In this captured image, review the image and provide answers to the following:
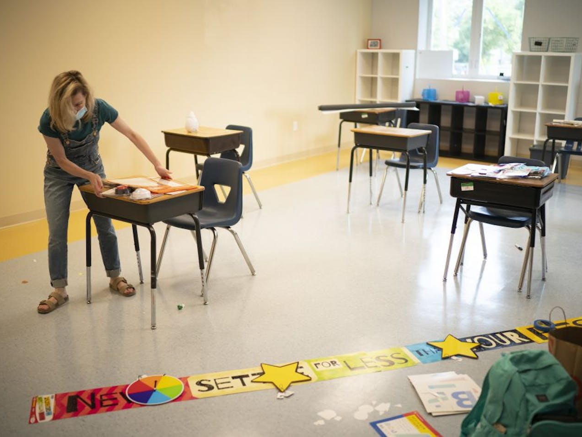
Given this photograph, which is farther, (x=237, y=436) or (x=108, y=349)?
(x=108, y=349)

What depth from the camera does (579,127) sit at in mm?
6111

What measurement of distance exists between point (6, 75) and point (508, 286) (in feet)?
14.8

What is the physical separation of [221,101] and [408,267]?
151 inches

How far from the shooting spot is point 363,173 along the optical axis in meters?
7.61

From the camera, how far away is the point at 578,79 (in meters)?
7.76

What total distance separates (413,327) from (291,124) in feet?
17.8

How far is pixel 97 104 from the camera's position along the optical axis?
3672 millimetres

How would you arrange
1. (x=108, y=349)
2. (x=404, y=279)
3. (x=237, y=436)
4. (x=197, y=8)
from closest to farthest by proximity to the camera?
(x=237, y=436), (x=108, y=349), (x=404, y=279), (x=197, y=8)

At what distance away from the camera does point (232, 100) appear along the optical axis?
24.8 ft

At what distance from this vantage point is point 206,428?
264 cm

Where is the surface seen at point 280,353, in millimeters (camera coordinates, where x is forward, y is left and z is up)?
(3246, 54, -718)

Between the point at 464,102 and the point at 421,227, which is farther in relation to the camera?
the point at 464,102

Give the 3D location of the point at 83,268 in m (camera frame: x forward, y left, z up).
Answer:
(4.51, 1.54, -0.37)

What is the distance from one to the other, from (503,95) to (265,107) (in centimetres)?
334

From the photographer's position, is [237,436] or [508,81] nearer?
[237,436]

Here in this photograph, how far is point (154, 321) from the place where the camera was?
3555 mm

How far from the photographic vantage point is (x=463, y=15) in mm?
8874

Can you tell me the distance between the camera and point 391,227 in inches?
213

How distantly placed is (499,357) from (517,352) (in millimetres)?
816

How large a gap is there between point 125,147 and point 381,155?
4.18 meters

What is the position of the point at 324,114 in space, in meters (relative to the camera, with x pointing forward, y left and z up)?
(9.12, -0.50, 1.55)

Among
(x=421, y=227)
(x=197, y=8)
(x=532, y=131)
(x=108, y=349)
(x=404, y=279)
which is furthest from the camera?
(x=532, y=131)
